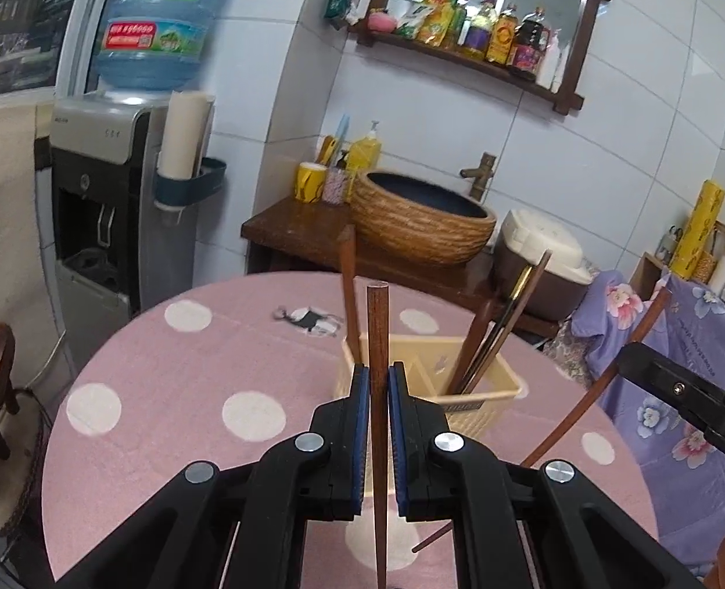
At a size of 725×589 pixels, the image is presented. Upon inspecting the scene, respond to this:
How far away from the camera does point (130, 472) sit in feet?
0.817

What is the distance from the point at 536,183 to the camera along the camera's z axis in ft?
3.412

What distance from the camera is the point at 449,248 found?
780 millimetres

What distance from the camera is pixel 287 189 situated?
39.38 inches

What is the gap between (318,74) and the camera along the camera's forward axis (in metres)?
0.863

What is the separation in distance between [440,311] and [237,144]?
1.988 feet

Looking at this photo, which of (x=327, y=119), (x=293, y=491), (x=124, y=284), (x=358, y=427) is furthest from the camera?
(x=327, y=119)

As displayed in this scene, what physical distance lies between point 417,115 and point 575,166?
56.1 cm

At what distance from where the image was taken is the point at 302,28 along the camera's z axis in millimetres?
644

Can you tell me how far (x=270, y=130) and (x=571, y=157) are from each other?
0.938 meters

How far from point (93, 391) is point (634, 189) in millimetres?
1502

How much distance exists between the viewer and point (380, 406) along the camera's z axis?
0.118 metres

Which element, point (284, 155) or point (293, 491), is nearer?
point (293, 491)

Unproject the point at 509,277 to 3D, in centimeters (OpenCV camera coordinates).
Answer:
(32.5, -3.5, 74.4)

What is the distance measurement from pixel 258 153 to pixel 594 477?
35.74 inches

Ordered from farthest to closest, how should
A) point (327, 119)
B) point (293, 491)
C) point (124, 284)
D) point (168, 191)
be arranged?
point (327, 119), point (124, 284), point (168, 191), point (293, 491)

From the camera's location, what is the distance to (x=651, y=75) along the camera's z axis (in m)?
0.741

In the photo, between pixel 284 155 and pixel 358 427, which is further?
pixel 284 155

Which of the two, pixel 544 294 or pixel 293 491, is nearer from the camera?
pixel 293 491

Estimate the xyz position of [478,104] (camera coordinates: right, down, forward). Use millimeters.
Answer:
(362, -598, 963)

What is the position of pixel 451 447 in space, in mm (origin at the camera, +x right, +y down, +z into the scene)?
(20, 35, 75)

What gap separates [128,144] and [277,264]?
44.9 cm

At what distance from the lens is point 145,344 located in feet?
1.283
